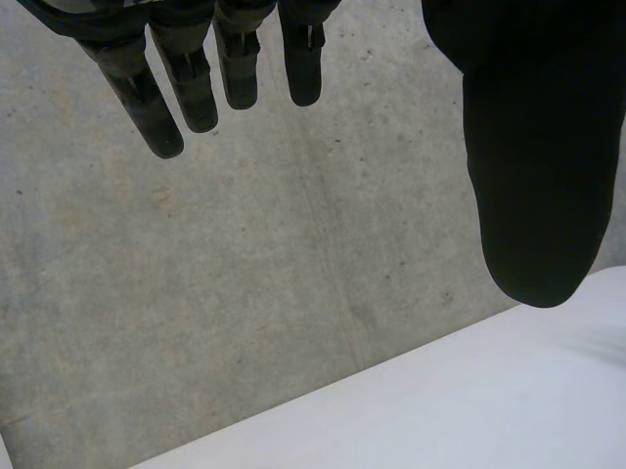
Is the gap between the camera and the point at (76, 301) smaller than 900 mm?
Yep.
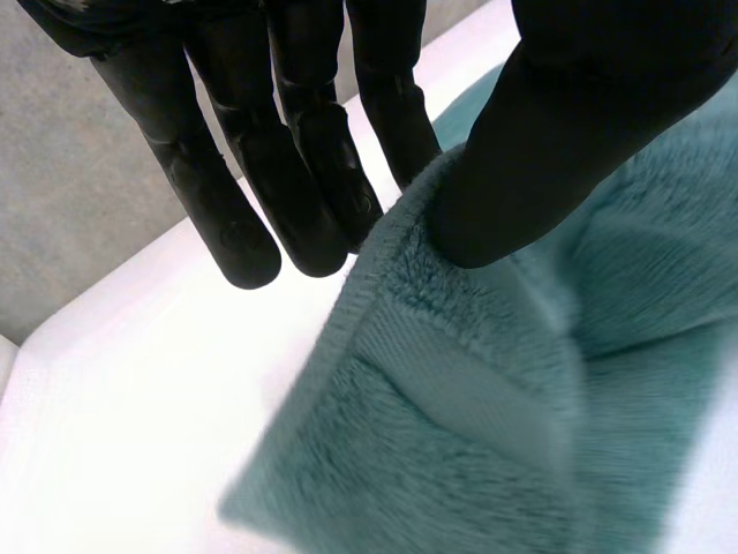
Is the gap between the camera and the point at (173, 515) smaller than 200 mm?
Nope.
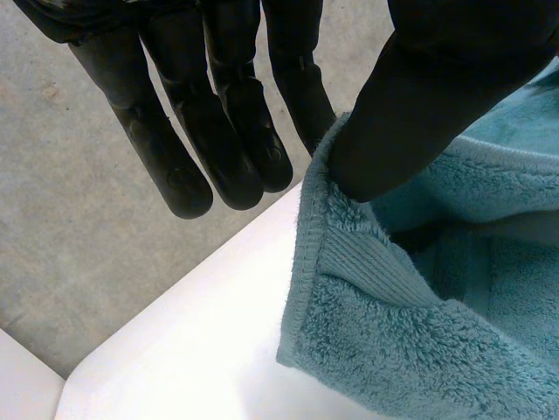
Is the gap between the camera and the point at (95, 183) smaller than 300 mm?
Nope.
